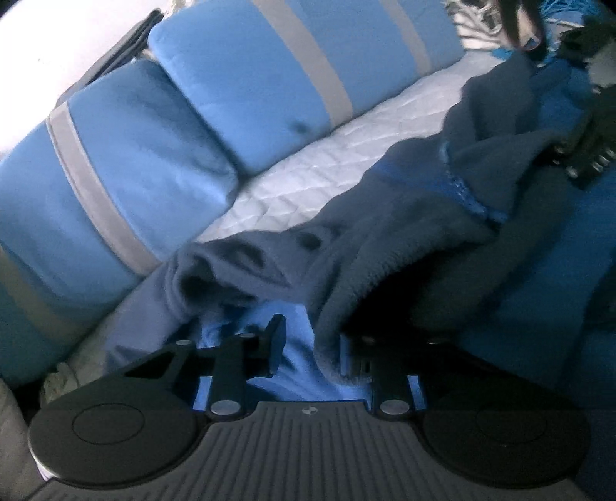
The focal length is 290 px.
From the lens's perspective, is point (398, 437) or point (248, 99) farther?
point (248, 99)

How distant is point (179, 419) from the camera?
5.1 cm

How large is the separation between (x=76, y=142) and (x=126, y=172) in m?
0.110

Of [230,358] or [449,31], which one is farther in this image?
[449,31]

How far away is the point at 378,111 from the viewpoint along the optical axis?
437 millimetres

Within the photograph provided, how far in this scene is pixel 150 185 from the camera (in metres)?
0.354

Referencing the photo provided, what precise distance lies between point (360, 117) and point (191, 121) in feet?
0.913

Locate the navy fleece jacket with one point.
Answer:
(385, 238)

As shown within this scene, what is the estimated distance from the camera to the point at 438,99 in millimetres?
382

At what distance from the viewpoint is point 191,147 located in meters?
0.369

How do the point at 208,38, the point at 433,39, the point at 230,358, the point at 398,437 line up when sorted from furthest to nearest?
the point at 433,39 > the point at 208,38 > the point at 230,358 > the point at 398,437

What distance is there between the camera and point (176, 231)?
0.395 metres

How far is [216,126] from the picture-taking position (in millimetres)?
394

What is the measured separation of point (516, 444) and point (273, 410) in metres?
0.056

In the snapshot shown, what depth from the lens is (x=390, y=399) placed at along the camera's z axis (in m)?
0.061

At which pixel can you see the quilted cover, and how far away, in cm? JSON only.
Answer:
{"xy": [327, 165], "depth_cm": 38.6}

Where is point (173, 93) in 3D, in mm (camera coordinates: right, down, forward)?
(-211, -254, 359)

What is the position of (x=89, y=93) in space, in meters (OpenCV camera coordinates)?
(-0.355, -0.263, 0.302)

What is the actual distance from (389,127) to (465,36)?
0.405 meters
